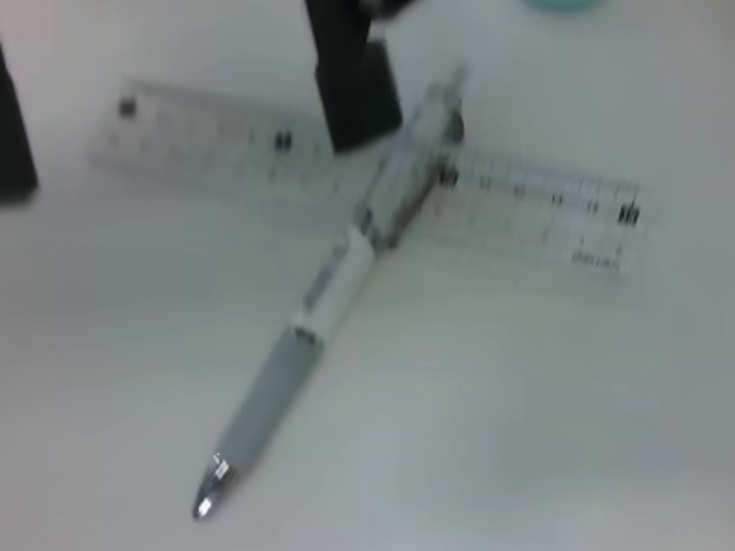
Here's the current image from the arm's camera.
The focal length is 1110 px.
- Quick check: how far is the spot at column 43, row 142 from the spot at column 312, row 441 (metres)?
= 0.120
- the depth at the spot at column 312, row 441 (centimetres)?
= 29.6
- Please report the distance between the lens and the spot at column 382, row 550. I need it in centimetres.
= 28.4
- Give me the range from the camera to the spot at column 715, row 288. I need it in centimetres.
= 30.2
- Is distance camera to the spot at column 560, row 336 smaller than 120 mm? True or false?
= False.
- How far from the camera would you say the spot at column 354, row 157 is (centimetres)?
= 32.3
